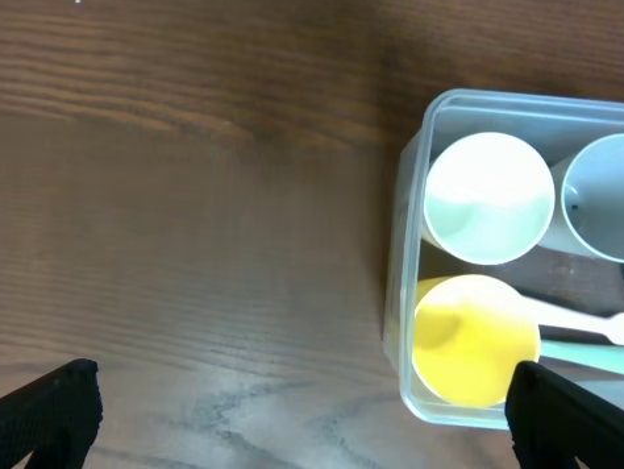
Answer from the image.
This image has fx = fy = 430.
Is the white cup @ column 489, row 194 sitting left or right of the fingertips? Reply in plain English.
right
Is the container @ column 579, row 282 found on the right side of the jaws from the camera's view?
Yes
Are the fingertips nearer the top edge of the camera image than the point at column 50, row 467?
Yes.
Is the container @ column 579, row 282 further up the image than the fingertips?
Yes.
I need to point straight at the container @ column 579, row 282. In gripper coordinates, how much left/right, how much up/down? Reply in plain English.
It's 220 mm right and 109 mm down.
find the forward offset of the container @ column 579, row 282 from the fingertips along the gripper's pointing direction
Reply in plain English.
The container @ column 579, row 282: 210 mm.
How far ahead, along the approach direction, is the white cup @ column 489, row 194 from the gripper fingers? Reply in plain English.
That'd be 160 mm.
